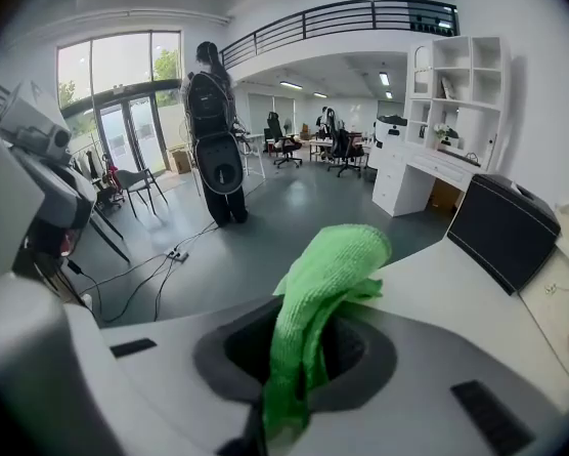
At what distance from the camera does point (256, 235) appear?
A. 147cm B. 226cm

A

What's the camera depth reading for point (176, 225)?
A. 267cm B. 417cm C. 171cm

C

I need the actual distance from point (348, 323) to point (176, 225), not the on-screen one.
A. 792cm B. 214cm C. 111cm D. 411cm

B

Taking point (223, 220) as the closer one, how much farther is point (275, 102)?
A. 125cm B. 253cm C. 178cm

B

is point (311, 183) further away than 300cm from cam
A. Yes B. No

B

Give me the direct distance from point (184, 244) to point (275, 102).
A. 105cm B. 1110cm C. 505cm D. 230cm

C

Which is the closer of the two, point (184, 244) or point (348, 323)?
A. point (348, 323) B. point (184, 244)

A

